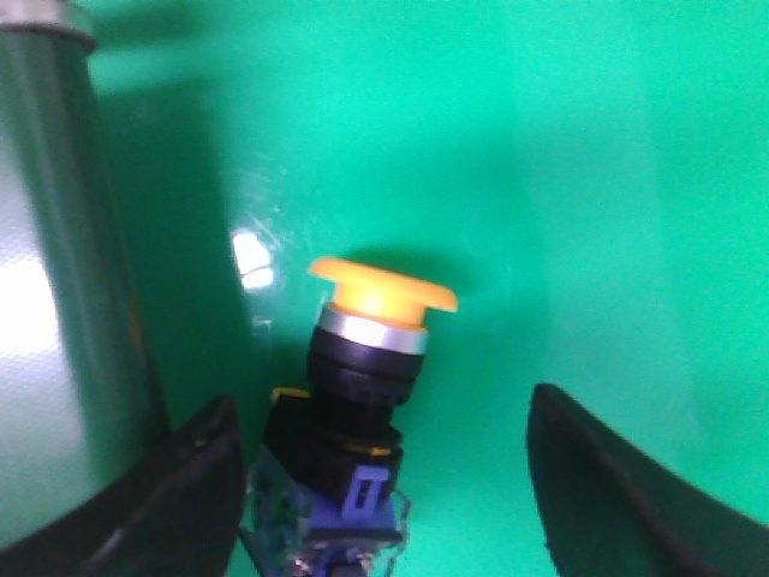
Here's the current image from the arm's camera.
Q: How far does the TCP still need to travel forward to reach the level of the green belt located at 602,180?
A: Around 8 centimeters
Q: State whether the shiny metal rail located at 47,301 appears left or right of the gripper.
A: Left
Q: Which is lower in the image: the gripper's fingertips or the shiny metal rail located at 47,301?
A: The gripper's fingertips
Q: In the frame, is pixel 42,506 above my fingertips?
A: No
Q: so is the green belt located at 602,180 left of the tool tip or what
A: No
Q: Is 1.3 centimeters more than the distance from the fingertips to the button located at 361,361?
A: No
